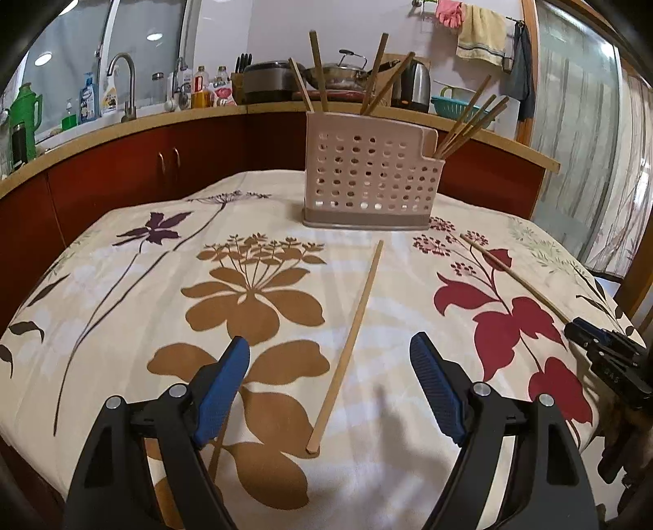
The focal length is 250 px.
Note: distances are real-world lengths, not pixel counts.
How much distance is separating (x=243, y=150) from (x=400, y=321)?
100.0cm

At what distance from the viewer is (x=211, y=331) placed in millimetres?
174

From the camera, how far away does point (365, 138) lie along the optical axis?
0.835 ft

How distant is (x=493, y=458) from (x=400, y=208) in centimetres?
31.3

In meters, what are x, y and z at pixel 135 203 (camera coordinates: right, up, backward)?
(-0.574, 0.211, -0.561)

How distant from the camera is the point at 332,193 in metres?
0.300

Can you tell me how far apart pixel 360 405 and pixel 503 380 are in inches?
4.66

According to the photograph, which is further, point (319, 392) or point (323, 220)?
point (323, 220)

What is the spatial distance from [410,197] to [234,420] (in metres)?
0.314

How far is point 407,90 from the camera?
0.672 meters

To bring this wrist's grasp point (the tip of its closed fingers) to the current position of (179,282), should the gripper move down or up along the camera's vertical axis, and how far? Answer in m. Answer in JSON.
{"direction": "up", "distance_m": 0.027}

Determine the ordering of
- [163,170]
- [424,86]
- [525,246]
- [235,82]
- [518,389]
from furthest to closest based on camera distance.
[235,82] → [424,86] → [163,170] → [525,246] → [518,389]

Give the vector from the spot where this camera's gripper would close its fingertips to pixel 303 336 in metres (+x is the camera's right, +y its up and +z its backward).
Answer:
(-0.018, -0.011, -0.049)

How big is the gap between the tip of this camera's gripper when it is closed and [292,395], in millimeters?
47

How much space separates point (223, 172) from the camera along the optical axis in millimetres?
864

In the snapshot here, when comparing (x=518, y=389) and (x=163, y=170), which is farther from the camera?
(x=163, y=170)

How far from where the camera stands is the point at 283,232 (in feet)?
1.002

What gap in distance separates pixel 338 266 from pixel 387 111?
0.631m

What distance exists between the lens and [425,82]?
65.9cm

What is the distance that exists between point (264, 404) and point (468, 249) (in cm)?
31.8

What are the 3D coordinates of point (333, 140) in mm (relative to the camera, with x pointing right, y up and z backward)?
(6, 152, -255)

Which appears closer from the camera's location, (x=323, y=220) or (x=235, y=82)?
(x=323, y=220)

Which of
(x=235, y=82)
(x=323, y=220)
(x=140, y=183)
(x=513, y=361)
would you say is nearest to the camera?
(x=513, y=361)

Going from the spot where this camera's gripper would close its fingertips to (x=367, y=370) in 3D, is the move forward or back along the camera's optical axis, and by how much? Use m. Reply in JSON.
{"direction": "forward", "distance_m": 0.029}

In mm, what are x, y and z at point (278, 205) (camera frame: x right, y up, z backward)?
(-79, 108, -378)

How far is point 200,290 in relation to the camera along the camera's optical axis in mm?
208

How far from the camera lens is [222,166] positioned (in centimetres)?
84.4
